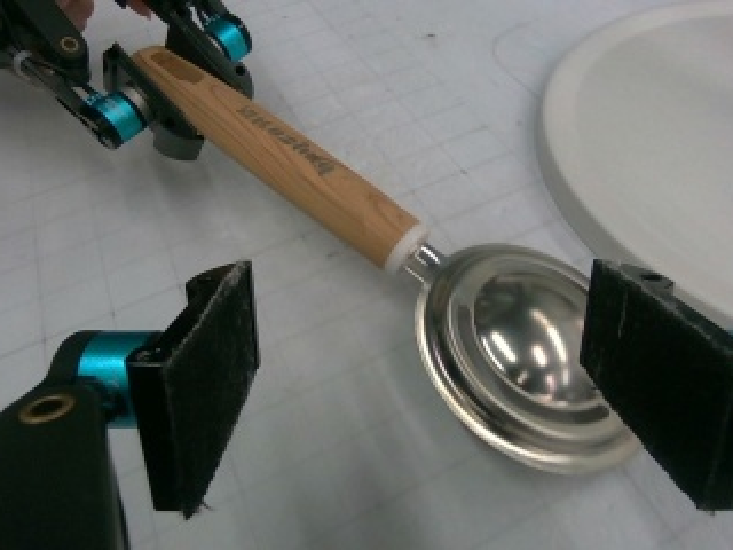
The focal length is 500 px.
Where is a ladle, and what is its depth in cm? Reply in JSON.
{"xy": [502, 294], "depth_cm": 15.1}
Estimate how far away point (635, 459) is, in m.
0.133
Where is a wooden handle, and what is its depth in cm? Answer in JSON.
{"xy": [273, 150], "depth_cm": 15.8}
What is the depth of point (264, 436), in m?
0.145
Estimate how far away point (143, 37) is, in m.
0.289
